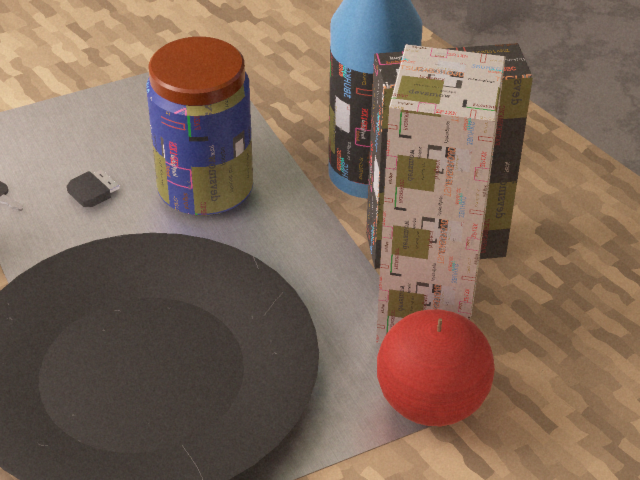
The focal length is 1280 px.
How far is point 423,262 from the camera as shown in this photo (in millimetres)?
847

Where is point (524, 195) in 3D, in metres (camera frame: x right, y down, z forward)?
(0.165, -0.036, 1.029)

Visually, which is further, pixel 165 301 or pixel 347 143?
pixel 347 143

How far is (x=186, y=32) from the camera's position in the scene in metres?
1.193

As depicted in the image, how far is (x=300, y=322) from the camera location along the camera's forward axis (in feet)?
2.949

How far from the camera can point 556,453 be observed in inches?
33.16

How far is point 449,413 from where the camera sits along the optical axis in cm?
82.0

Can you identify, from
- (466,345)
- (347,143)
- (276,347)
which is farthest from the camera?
(347,143)

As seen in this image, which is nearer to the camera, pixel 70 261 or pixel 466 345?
pixel 466 345

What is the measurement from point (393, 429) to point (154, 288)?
21.2cm

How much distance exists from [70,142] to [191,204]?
5.76 inches

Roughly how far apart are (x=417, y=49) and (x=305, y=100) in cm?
31.9

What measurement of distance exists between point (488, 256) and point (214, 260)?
0.683 feet

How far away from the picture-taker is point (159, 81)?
0.929 metres

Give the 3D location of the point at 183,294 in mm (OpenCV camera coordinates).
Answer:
(-100, 40, 936)

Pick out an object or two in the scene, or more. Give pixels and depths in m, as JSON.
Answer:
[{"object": "plate", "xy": [150, 361], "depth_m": 0.891}, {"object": "plug", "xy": [92, 188], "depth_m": 1.016}]

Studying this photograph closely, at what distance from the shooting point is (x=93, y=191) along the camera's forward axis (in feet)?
3.324

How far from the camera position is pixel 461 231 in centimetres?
82.1
